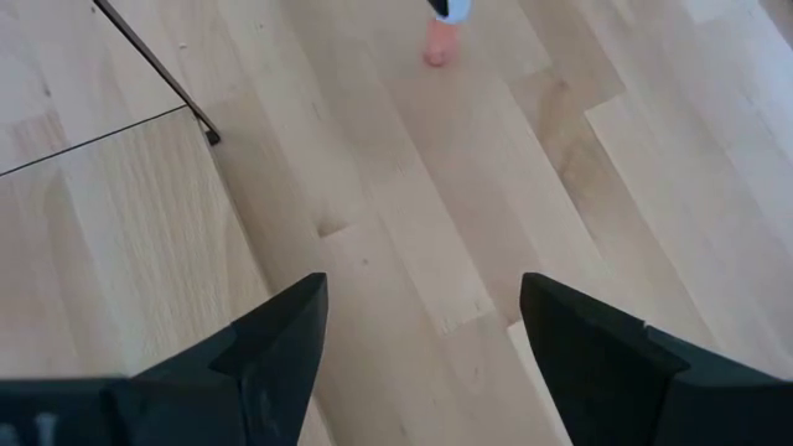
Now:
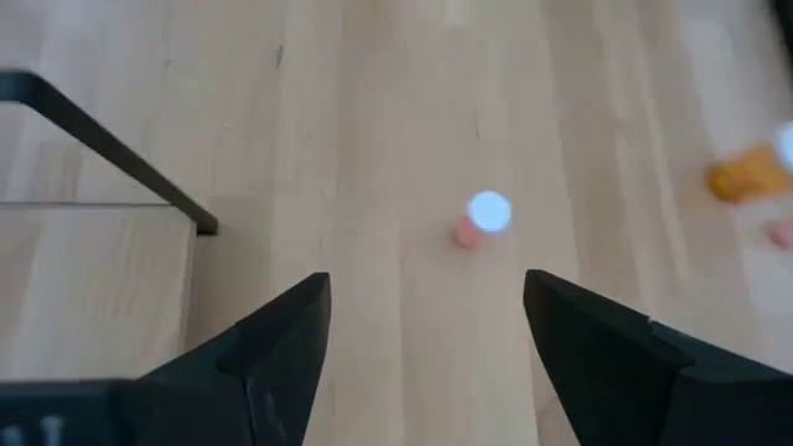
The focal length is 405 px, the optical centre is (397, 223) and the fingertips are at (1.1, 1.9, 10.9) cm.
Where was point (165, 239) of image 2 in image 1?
[185, 152]
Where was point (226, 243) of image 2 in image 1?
[235, 147]
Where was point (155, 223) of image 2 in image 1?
[167, 133]
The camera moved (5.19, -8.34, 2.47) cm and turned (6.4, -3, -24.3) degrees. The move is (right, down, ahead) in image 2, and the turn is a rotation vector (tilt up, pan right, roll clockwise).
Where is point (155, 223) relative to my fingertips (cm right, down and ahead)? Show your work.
In image 1: (167, 133)
Lens distortion: small
With the camera's turn undone = (167, 133) rotated by (-6.4, 3, 24.3) degrees = (245, 103)
Parallax in y = 103 - 223 = -120 px
Pixels from centre = 103 - 223 = -120 px
Depth = (focal length · move down - pixels from centre · move ahead) / parallax = (405 · (-8.34) - (-120) · 2.47) / (-120) = (-3377.7 - (-296.4)) / (-120) = -3081.3 / (-120) = 25.7 cm
Right of the camera = (x - centre x) · depth / focal length = (155 - 397) · 25.7 / 405 = -15.4 cm
Down from the camera = (y - centre y) · depth / focal length = (223 - 223) · 25.7 / 405 = 0.0 cm
Offset = (right, down, depth) - fingertips = (-15.4, 0.0, 25.7) - (1.1, 1.9, 10.9) = (-16.5, -1.9, 14.8) cm
If I closed now, would that point be between the fingertips? no
